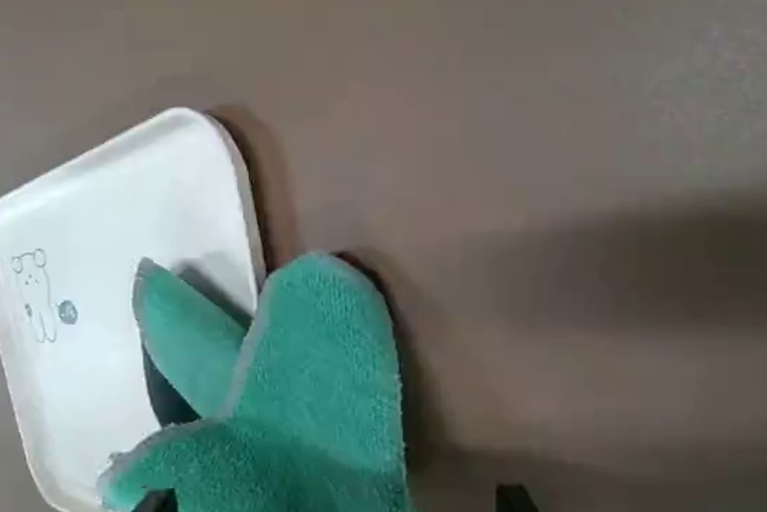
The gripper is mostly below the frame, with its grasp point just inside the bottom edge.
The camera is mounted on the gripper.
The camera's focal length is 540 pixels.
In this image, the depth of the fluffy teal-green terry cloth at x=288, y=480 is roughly 17.9 centimetres.
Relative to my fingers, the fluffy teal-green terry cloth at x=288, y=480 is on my left.
